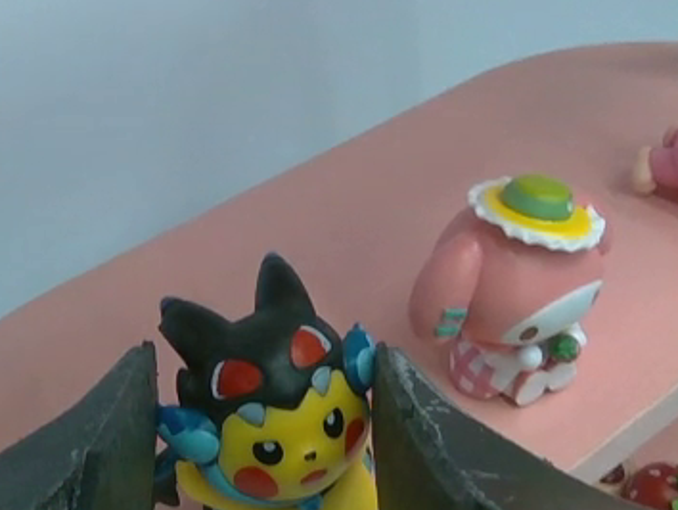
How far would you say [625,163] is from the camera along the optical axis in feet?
0.957

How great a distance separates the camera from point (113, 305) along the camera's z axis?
266 millimetres

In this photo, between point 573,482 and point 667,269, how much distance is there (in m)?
0.177

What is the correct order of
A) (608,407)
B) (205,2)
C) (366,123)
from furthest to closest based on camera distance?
(366,123)
(205,2)
(608,407)

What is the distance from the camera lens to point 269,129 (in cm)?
59.3

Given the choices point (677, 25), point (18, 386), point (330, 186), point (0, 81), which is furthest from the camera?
point (677, 25)

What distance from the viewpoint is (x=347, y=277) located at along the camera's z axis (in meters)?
0.261

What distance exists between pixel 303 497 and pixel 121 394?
4.7 cm

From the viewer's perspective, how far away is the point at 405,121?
0.344 m

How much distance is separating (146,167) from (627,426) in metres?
0.429

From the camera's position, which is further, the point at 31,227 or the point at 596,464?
the point at 31,227

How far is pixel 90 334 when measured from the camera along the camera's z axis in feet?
0.840

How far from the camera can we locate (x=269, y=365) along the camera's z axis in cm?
13.6

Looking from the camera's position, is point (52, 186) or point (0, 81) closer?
point (0, 81)

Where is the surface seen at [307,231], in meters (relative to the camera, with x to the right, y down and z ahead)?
(-0.013, -0.009, 0.287)

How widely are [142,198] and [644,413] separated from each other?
0.437 m

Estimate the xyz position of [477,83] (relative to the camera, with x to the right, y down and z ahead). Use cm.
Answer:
(6.5, -8.1, 36.2)

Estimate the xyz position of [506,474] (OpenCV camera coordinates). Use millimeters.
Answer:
(19, 25, 85)

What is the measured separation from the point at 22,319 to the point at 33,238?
0.938ft

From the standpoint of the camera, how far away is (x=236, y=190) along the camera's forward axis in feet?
1.981

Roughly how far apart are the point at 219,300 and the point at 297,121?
36.4cm

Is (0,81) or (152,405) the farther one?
(0,81)

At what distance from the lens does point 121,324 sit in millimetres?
258
